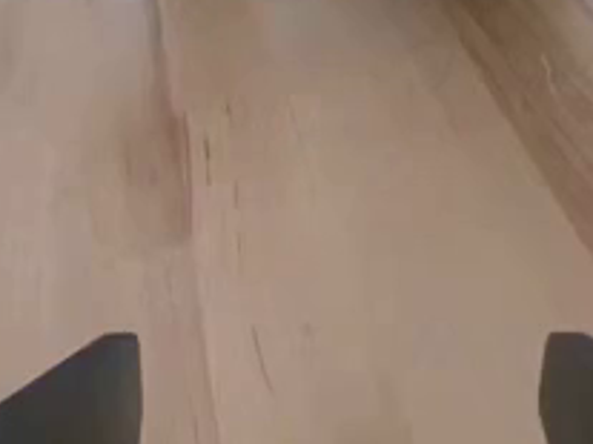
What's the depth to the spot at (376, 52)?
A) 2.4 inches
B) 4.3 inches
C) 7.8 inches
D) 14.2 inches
D) 14.2 inches
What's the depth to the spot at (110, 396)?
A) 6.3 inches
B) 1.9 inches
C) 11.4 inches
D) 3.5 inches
D) 3.5 inches
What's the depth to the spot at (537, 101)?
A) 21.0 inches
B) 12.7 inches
B) 12.7 inches
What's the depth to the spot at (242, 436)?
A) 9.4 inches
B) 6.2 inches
A) 9.4 inches
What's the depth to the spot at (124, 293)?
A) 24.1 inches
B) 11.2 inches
B) 11.2 inches
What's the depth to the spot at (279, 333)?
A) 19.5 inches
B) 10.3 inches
B) 10.3 inches
